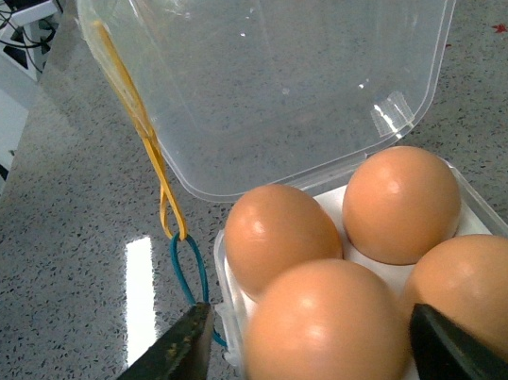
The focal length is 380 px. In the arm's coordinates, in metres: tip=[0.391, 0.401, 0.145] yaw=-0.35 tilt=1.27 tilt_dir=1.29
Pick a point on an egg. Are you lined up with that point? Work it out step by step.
Egg: at (401, 206)
Going straight down, the gripper lands at: (305, 314)
Gap right in the picture ~ 0.033 m
Gap up in the picture ~ 0.035 m
Picture right, in the arm's axes = (cos(yaw), sin(yaw)) = (cos(-0.35), sin(-0.35)) = (0.939, -0.343)
Picture up, in the arm's axes = (-sin(yaw), cos(yaw)) = (0.343, 0.939)
Move = gap right * picture right + gap up * picture up = 0.033 * (0.939, -0.343) + 0.035 * (0.343, 0.939) = (0.043, 0.022) m
Goal = tip + move = (0.391, 0.401) + (0.043, 0.022) = (0.434, 0.423) m
Distance to move = sqrt(0.043**2 + 0.022**2) = 0.048 m
Lined up (within 0.02 m)? 0.048 >= 0.02, so no
